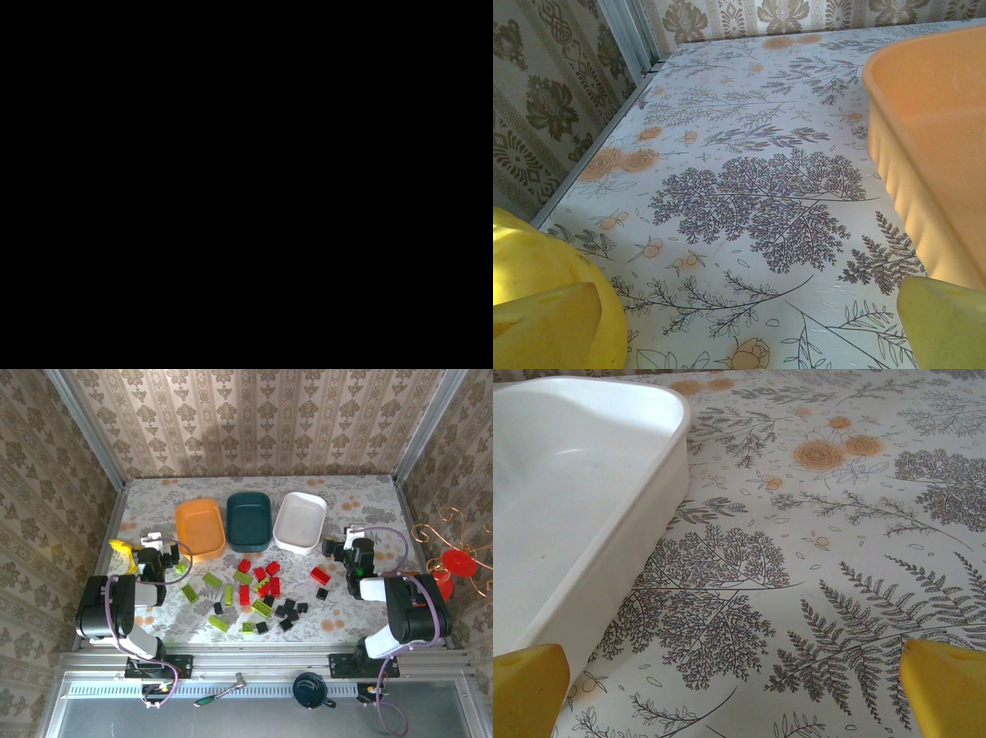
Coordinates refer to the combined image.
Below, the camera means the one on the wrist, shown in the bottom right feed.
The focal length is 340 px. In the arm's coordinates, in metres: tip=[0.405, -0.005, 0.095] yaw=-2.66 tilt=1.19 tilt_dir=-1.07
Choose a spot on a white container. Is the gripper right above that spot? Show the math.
White container: pixel (555, 497)
Spot straight below the gripper: (743, 729)
Error right in the image: about -0.136 m
Error up in the image: about 0.156 m
Image right, in the arm's axes = (cos(yaw), sin(yaw)) = (cos(-2.66), sin(-2.66)) = (-0.886, -0.463)
Image up, in the arm's axes = (-sin(yaw), cos(yaw)) = (0.463, -0.886)
Move = error right * image right + error up * image up = -0.136 * (-0.886, -0.463) + 0.156 * (0.463, -0.886) = (0.193, -0.075) m
Goal = tip + move = (0.405, -0.005) + (0.193, -0.075) = (0.598, -0.080) m
Length of the move = sqrt(0.193^2 + (-0.075)^2) = 0.207 m
Lined up (within 0.02 m)? 0.207 >= 0.02, so no
